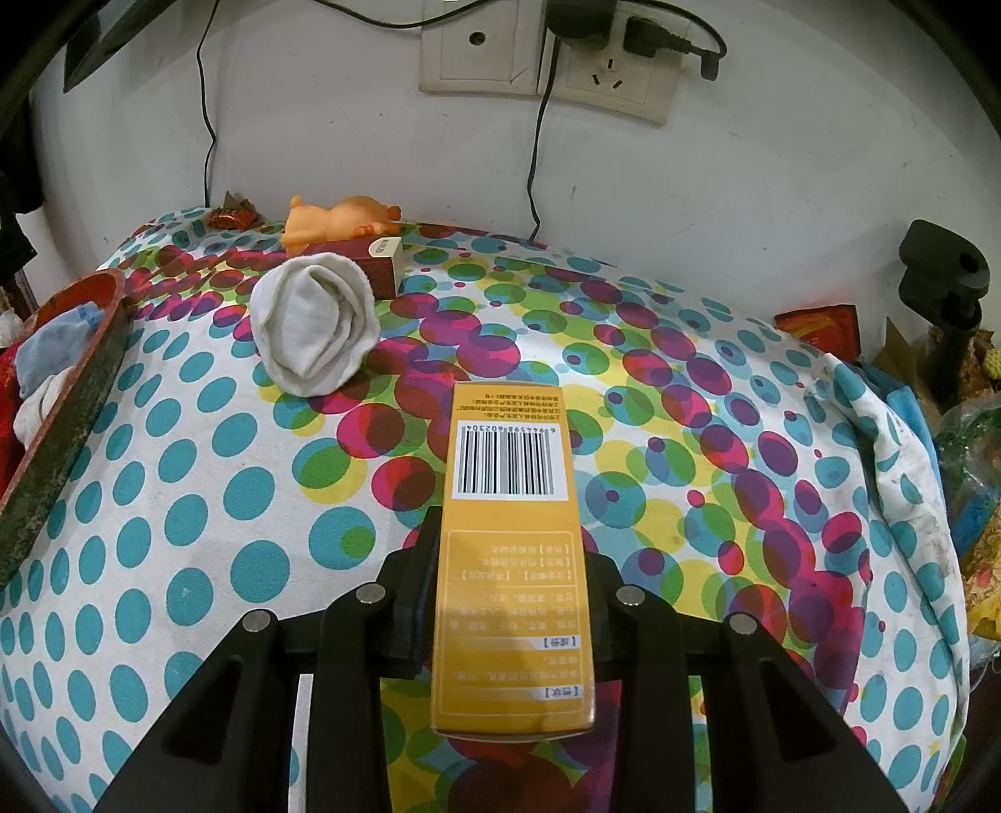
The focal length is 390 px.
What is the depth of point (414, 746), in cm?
8.1
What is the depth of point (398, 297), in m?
0.213
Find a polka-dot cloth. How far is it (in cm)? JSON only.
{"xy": [745, 475], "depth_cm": 15.1}
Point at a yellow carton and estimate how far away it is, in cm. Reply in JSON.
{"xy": [512, 673], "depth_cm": 5.8}
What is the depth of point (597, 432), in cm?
16.1
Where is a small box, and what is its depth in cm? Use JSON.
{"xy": [380, 255], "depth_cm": 19.0}
